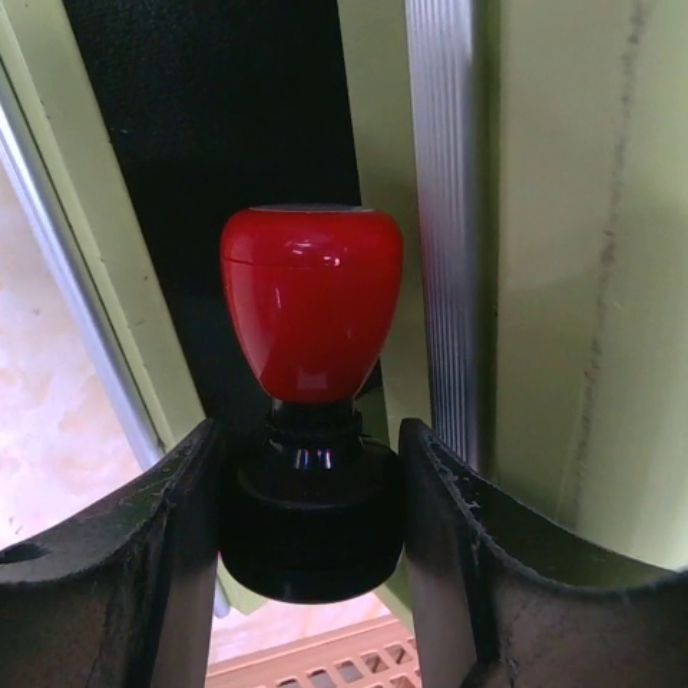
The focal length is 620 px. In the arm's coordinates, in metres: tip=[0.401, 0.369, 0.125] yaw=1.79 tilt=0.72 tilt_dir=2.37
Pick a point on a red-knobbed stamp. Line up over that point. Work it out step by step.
Red-knobbed stamp: pixel (311, 301)
Spot straight below the gripper: (262, 389)
Gap right in the picture ≈ -0.011 m (as if seen from straight overhead; perspective puts the point's pixel right of the landing spot)
Gap up in the picture ≈ 0.043 m
Picture right, in the arm's axes = (cos(yaw), sin(yaw)) = (cos(1.79), sin(1.79)) = (-0.217, 0.976)
Picture up, in the arm's axes = (-sin(yaw), cos(yaw)) = (-0.976, -0.217)
Move = gap right · picture right + gap up · picture up = -0.011 · (-0.217, 0.976) + 0.043 · (-0.976, -0.217) = (-0.040, -0.020) m
Target = tip + move = (0.401, 0.369) + (-0.040, -0.020) = (0.361, 0.349) m
Distance to move = √((-0.040)² + (-0.020)²) = 0.045 m
Lined up before the move (within 0.02 m)? 0.045 ≥ 0.02, so no
